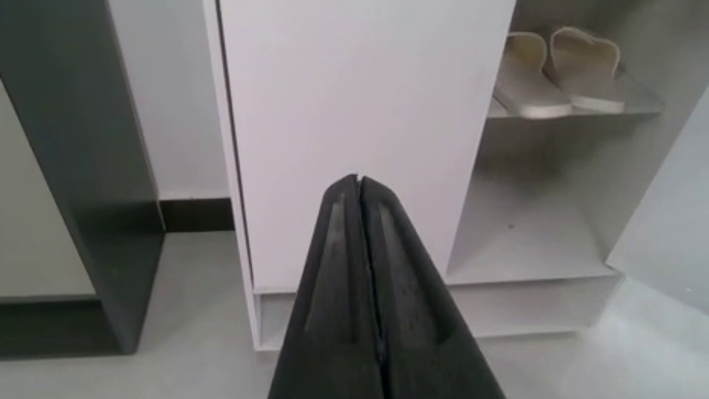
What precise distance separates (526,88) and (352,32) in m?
0.237

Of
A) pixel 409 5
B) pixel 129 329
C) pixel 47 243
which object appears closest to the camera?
pixel 409 5

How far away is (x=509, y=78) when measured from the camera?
56.8 cm

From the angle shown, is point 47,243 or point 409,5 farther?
point 47,243

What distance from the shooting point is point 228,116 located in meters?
0.422

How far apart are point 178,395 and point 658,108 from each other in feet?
2.140

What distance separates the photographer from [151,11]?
2.016ft

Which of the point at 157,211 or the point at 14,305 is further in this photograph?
the point at 157,211

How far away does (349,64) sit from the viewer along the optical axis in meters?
0.416

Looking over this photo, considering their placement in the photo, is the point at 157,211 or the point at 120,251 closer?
the point at 120,251

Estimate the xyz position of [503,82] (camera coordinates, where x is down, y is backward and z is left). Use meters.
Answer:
(-0.128, -0.561, -0.161)

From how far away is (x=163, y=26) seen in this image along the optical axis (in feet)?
2.057

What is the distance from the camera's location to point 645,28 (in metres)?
0.589

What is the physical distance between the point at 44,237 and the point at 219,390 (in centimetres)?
28.2

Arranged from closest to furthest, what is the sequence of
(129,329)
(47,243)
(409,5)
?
(409,5)
(47,243)
(129,329)

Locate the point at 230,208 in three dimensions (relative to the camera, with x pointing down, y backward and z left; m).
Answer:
(0.016, -0.811, 0.209)

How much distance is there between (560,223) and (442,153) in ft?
0.976

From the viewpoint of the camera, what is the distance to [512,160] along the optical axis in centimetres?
78.8

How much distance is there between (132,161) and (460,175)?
0.448 m

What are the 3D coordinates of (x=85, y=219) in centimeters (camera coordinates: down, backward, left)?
(2.1, -51.4, 29.1)

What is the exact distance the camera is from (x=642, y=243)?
0.602 m

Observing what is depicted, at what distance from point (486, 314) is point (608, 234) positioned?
18.5cm

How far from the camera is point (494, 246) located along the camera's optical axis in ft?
2.176
